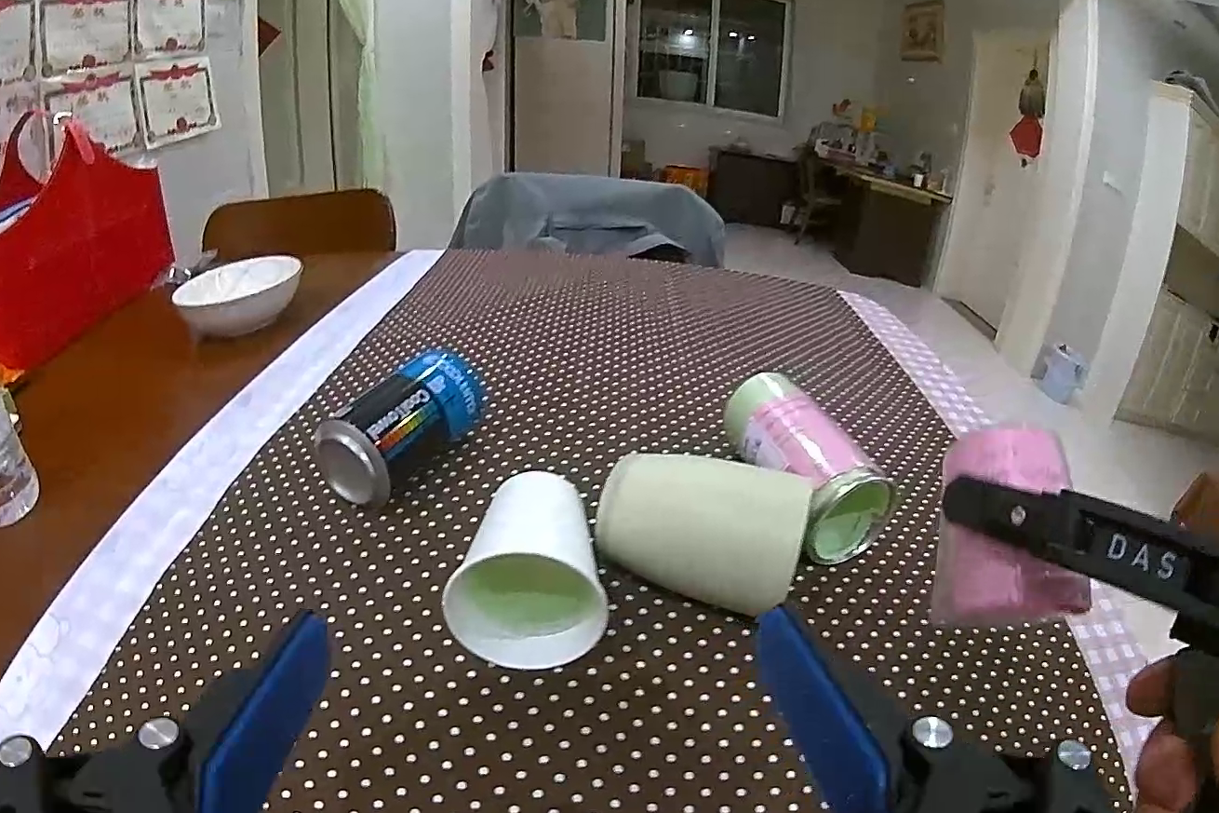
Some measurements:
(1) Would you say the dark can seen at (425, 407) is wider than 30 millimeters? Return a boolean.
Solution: True
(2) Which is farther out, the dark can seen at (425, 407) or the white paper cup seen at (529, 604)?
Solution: The dark can
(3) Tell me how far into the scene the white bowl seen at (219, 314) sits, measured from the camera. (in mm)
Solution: Approx. 556 millimeters
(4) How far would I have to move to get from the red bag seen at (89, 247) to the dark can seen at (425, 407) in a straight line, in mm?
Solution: Approx. 719 millimeters
